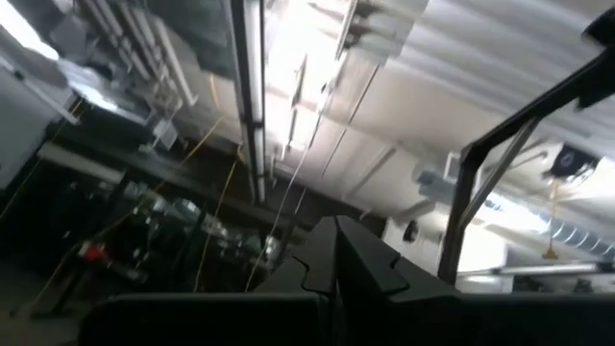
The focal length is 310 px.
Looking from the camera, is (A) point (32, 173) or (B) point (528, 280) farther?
(A) point (32, 173)

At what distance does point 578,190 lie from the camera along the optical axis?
7.640ft

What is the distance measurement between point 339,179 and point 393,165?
2.671ft

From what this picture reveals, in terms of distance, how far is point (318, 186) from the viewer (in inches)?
158.27

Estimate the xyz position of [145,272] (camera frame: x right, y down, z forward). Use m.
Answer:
(-2.177, 1.282, 4.105)

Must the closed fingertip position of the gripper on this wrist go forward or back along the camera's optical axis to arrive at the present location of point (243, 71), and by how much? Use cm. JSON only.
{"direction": "forward", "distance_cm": 158.5}

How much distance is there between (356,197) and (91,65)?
10.026ft

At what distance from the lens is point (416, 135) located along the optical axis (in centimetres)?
246.5

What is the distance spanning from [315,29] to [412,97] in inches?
31.53

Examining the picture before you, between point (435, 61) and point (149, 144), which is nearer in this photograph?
point (435, 61)

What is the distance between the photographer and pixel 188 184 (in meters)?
4.43

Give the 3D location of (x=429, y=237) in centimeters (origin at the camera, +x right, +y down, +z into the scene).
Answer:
(161.1, 83.4, 418.0)

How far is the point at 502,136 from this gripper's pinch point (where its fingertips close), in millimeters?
828

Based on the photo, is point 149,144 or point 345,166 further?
point 149,144

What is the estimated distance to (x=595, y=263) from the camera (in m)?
2.72

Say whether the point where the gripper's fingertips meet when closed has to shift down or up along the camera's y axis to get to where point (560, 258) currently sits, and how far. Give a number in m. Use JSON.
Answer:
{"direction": "down", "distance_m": 0.779}

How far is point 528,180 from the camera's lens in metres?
2.45

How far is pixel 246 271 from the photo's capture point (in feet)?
13.89

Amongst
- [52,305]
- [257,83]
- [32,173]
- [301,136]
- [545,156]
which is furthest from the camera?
[32,173]

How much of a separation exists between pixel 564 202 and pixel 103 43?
3.96 m

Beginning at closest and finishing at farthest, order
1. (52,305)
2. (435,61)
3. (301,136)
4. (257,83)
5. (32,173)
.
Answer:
1. (435,61)
2. (257,83)
3. (301,136)
4. (52,305)
5. (32,173)

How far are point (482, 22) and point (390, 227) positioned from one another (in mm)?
3252

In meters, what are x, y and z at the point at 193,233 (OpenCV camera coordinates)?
(-1.606, 0.792, 4.306)

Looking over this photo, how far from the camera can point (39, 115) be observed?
13.229ft

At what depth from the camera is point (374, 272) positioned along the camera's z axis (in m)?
0.07

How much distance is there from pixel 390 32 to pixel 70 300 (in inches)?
185.33

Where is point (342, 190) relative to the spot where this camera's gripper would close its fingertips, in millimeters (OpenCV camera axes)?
(405, 167, 3803)
